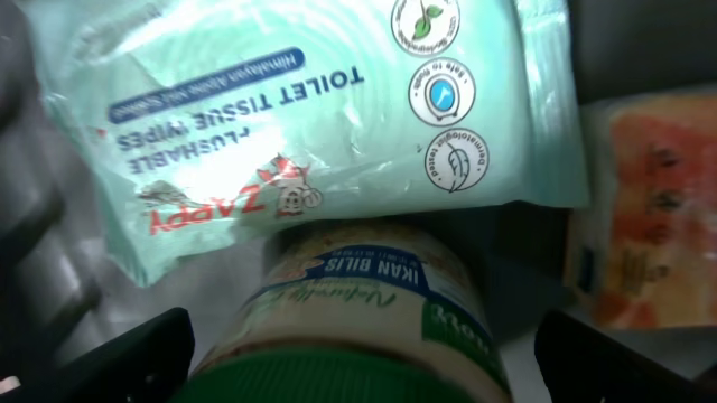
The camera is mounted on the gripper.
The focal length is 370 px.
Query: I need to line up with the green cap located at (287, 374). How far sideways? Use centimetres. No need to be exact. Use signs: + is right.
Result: -1
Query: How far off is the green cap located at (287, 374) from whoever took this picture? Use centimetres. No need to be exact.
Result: 5
